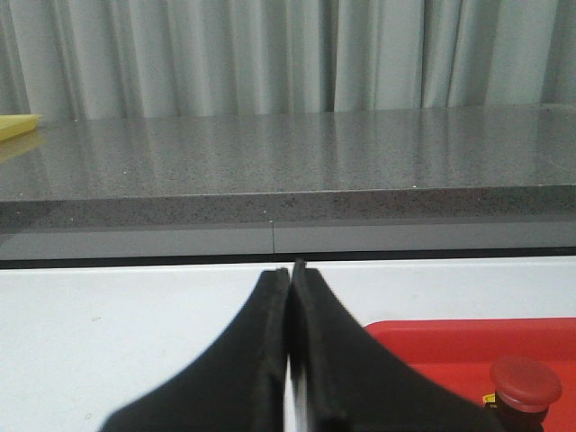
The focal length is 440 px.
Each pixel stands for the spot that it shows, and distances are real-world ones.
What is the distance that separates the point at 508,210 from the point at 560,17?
2.553ft

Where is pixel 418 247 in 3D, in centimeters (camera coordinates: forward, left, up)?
(56.6, -16.6, -6.5)

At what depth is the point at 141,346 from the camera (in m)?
0.428

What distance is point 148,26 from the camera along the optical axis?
107.4 centimetres

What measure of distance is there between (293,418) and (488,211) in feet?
1.204

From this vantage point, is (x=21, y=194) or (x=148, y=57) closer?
(x=21, y=194)

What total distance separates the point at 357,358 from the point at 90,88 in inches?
47.26

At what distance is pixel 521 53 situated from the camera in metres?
1.081

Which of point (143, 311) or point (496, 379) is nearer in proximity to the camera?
point (496, 379)

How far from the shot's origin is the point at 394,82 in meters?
1.093

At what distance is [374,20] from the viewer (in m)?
1.067

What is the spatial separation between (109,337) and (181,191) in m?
0.193

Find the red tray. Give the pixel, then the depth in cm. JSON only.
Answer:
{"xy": [468, 346], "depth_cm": 38.0}

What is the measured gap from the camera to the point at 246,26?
1.070 meters

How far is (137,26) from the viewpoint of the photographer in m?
1.065

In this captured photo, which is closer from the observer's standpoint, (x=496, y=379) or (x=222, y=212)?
(x=496, y=379)

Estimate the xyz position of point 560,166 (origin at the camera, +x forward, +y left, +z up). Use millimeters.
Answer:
(582, -355, 38)

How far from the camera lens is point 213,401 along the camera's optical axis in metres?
0.062
